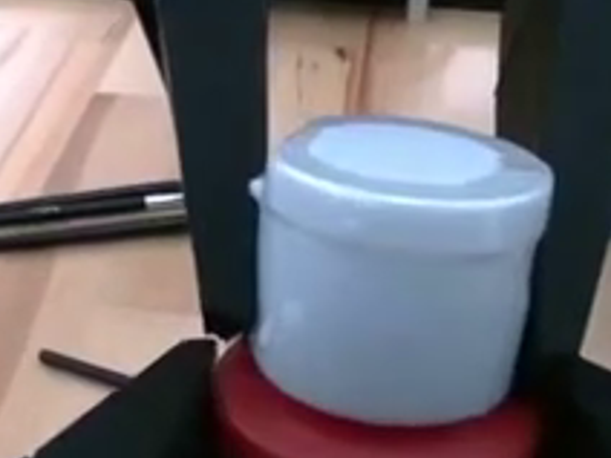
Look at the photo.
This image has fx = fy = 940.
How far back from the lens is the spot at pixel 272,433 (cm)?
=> approximately 8.2cm
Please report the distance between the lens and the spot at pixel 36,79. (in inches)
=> approximately 19.9in
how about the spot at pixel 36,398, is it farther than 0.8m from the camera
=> no
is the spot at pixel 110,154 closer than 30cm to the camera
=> no
